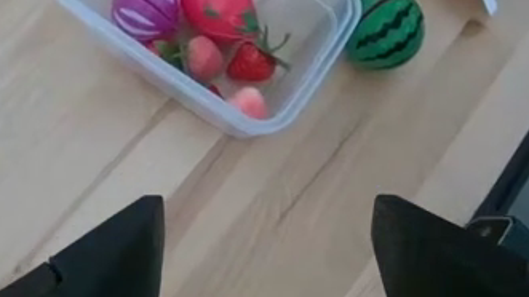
Q: Sighting down the gripper, is the large red fruit at pixel (x=216, y=0) within 10 mm of that line? Write 1 for yes and 0 for no.
A: 0
Q: For alignment with the red strawberry at pixel (x=206, y=63), what lateral step should the arm take?
A: To line the gripper up with the red strawberry at pixel (x=206, y=63), it needs to move 25 mm left.
Q: Is the separation between the green striped ball and the tool tip below 600 mm? Write 1 for yes and 0 for no.
A: 1
